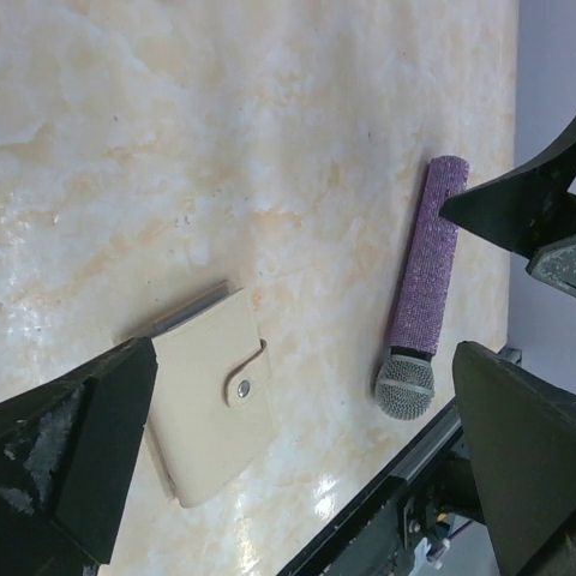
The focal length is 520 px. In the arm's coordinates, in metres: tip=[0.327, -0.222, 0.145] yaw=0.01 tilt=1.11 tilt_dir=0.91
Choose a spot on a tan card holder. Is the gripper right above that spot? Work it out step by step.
Tan card holder: pixel (211, 419)
Where the gripper would land: (71, 315)
Gap right in the image ≈ 0.069 m
Gap up in the image ≈ -0.064 m
Image right, in the arm's axes = (cos(yaw), sin(yaw)) = (cos(0.01), sin(0.01)) = (1.000, 0.010)
Image up, in the arm's axes = (-sin(yaw), cos(yaw)) = (-0.010, 1.000)
Move = gap right × image right + gap up × image up = 0.069 × (1.000, 0.010) + (-0.064) × (-0.010, 1.000) = (0.070, -0.063) m
Target = tip + move = (0.327, -0.222) + (0.070, -0.063) = (0.397, -0.285) m
Distance to move = √(0.070² + (-0.063)²) = 0.094 m
Lined up (within 0.02 m)? 0.094 ≥ 0.02, so no
